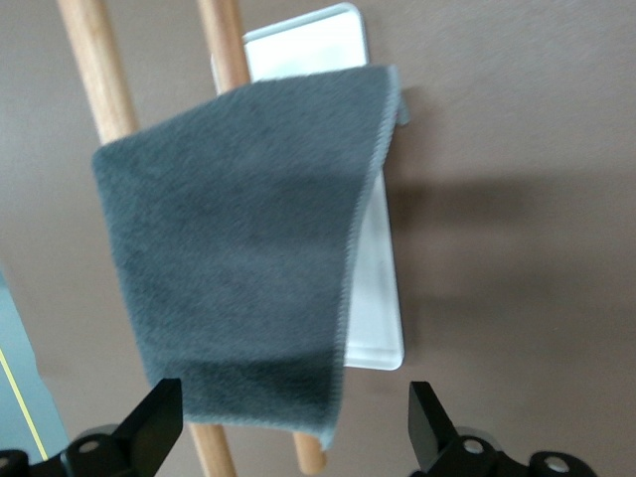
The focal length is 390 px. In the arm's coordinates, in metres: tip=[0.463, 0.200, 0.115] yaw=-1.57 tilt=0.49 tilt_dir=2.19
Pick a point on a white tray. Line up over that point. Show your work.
White tray: pixel (378, 299)
Going straight down, the gripper lands at: (296, 388)
Offset right in the image ≈ 0.003 m
Offset up in the image ≈ -0.018 m (measured in the arm's xy plane; from this camera angle, the point appears above the landing spot)
Image right, in the arm's axes = (cos(yaw), sin(yaw)) = (cos(-1.57), sin(-1.57)) = (0.001, -1.000)
Image up, in the arm's axes = (-sin(yaw), cos(yaw)) = (1.000, 0.001)
Move = offset right × image right + offset up × image up = 0.003 × (0.001, -1.000) + (-0.018) × (1.000, 0.001) = (-0.018, -0.003) m
Target = tip + move = (0.463, 0.200) + (-0.018, -0.003) = (0.445, 0.197) m
Distance to move = √((-0.018)² + (-0.003)²) = 0.018 m
Already lined up (within 0.02 m)? 0.018 < 0.02, so yes
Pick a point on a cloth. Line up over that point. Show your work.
Cloth: pixel (239, 239)
Going straight down, the gripper lands at: (296, 388)
Offset right in the image ≈ -0.026 m
Offset up in the image ≈ 0.062 m
Image right, in the arm's axes = (cos(yaw), sin(yaw)) = (cos(-1.57), sin(-1.57)) = (0.001, -1.000)
Image up, in the arm's axes = (-sin(yaw), cos(yaw)) = (1.000, 0.001)
Move = offset right × image right + offset up × image up = -0.026 × (0.001, -1.000) + 0.062 × (1.000, 0.001) = (0.062, 0.026) m
Target = tip + move = (0.463, 0.200) + (0.062, 0.026) = (0.525, 0.226) m
Distance to move = √(0.062² + 0.026²) = 0.067 m
Already lined up (within 0.02 m)? 0.067 ≥ 0.02, so no
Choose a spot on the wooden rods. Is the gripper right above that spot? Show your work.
Wooden rods: pixel (94, 70)
Going straight down, the gripper lands at: (296, 388)
Offset right in the image ≈ -0.077 m
Offset up in the image ≈ 0.128 m
Image right, in the arm's axes = (cos(yaw), sin(yaw)) = (cos(-1.57), sin(-1.57)) = (0.001, -1.000)
Image up, in the arm's axes = (-sin(yaw), cos(yaw)) = (1.000, 0.001)
Move = offset right × image right + offset up × image up = -0.077 × (0.001, -1.000) + 0.128 × (1.000, 0.001) = (0.128, 0.077) m
Target = tip + move = (0.463, 0.200) + (0.128, 0.077) = (0.591, 0.277) m
Distance to move = √(0.128² + 0.077²) = 0.149 m
Lined up (within 0.02 m)? 0.149 ≥ 0.02, so no
